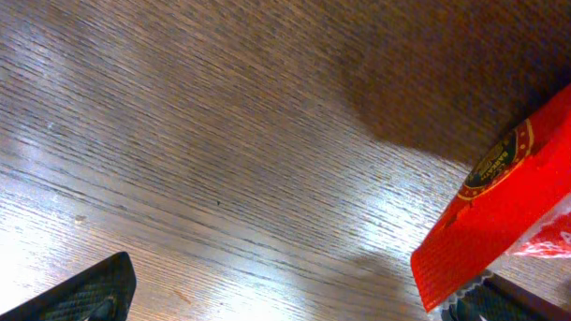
What's the depth of pixel x=502, y=110 in this frame (metres)?
=> The camera is 0.11 m from pixel x=502, y=110.
Is pixel x=125, y=209 less than 0.18 m away from where the picture was taken? Yes or no?
=> yes
How far away does pixel x=413, y=167 sit from the point where this was shot (metres)?
=> It's about 0.12 m away.
i need the depth for pixel x=400, y=127
(in metres)
=> The depth is 0.11 m.
Of pixel x=135, y=129 and pixel x=523, y=157, which one is farther from the camera?
=> The farther one is pixel x=135, y=129.
Distance between pixel x=502, y=110 and pixel x=413, y=167 please
(in metres)
=> About 0.04 m.
